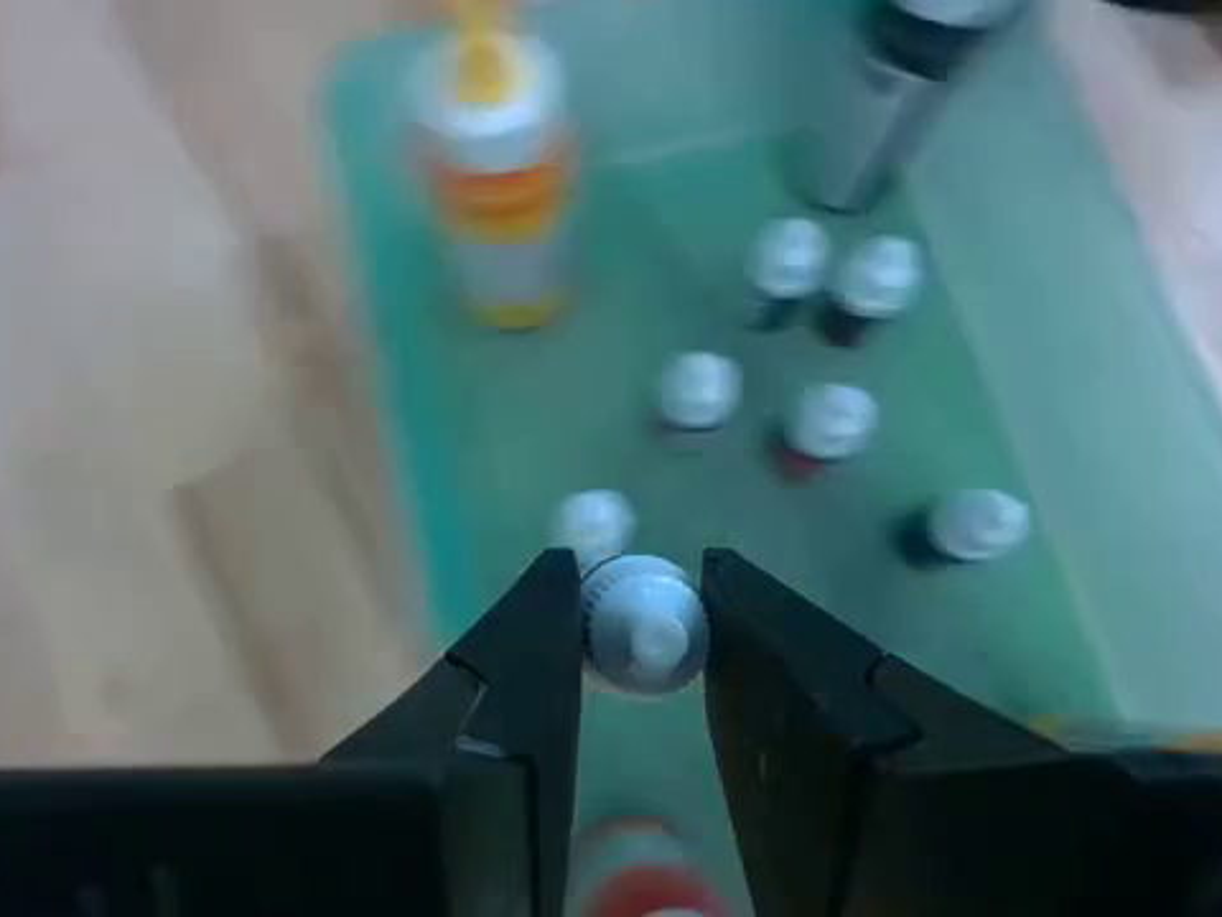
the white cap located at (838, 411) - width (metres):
0.02
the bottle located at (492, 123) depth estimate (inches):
7
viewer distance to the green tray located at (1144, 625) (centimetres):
24
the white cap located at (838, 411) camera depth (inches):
8
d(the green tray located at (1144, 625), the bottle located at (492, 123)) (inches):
9
